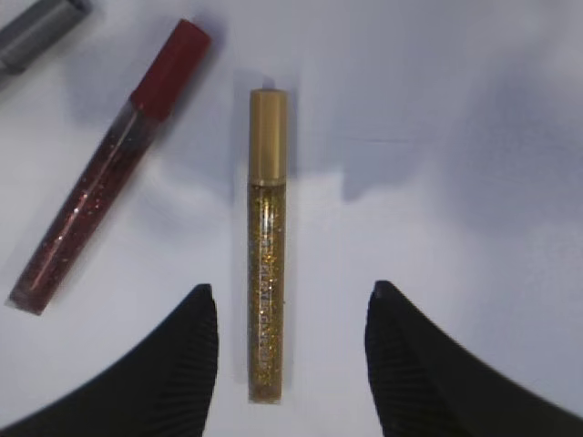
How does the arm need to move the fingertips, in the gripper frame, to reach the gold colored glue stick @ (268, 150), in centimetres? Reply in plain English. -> 0.6 cm left, 2.6 cm up and 4.8 cm forward from the fingertips.
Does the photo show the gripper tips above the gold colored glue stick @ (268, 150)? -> No.
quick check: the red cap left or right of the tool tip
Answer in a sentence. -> I'm going with left.
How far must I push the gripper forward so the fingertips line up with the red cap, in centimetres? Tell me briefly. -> Something like 5.5 cm.
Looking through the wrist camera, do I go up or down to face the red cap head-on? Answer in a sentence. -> Go up to aim at the red cap.
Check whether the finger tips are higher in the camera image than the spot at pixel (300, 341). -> Yes.
